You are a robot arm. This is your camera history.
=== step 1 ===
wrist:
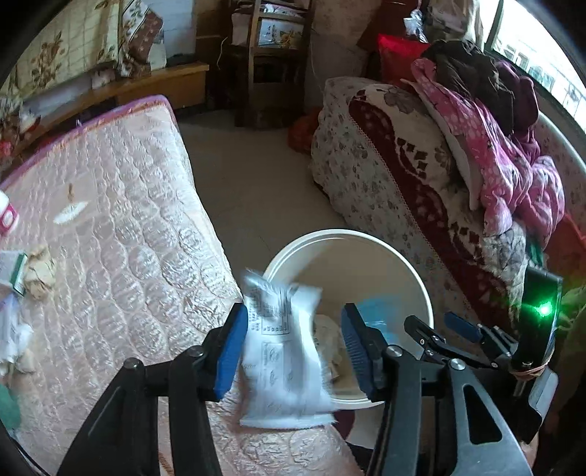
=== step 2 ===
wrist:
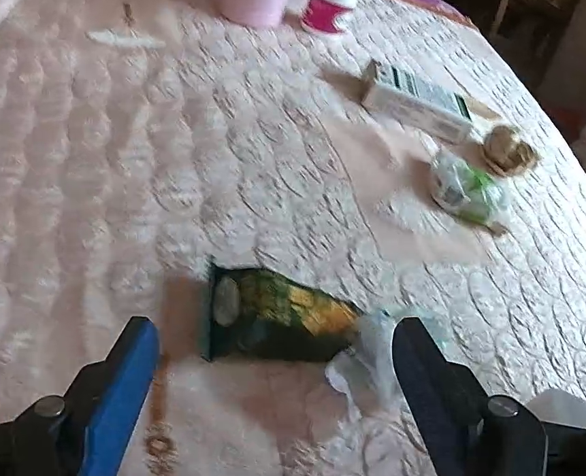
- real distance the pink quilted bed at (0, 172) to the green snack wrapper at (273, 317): 18 centimeters
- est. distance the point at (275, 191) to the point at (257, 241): 4 centimeters
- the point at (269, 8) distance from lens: 38 centimeters
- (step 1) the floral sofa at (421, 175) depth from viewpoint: 46 centimeters
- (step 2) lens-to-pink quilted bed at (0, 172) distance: 20 centimeters
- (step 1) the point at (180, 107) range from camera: 101 centimeters
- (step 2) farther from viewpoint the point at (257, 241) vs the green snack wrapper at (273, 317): the point at (257, 241)
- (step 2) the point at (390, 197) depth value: 29 centimeters
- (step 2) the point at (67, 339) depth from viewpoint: 17 centimeters
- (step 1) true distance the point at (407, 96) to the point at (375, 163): 24 centimeters
